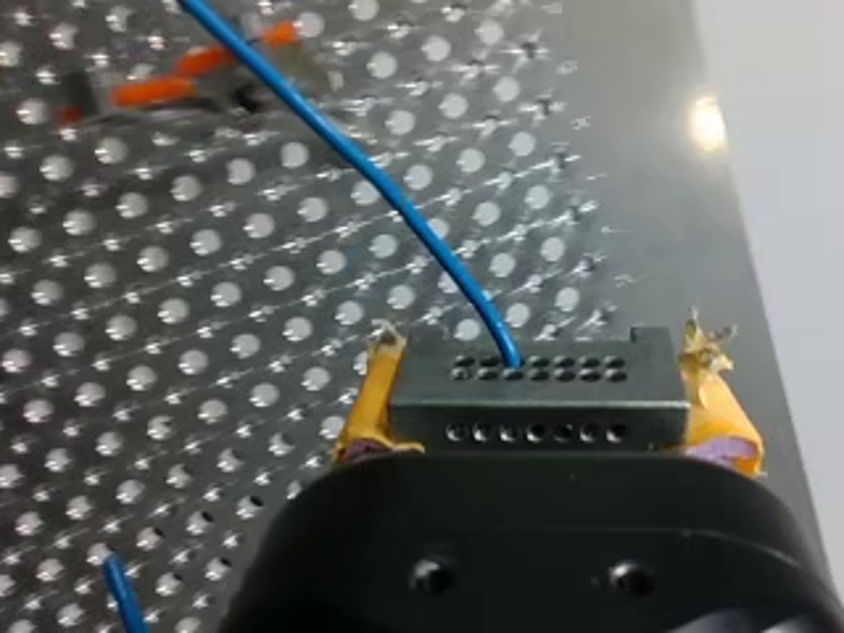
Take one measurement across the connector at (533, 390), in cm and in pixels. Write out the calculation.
Actual size ≈ 4.4 cm
Endpoints: (391, 392), (684, 388)
Apparent size = √((684 - 391)² + (392 - 388)²) = 293 px
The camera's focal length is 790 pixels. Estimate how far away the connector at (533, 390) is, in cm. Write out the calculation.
Depth = focal length × actual size / apparent size = 790 × 4.4 / 293 = 11.9 cm
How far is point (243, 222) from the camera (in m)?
0.286
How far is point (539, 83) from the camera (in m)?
0.284
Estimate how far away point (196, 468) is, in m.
0.300
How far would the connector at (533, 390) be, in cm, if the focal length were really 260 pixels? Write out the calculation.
Depth = focal length × actual size / apparent size = 260 × 4.4 / 293 = 3.9 cm
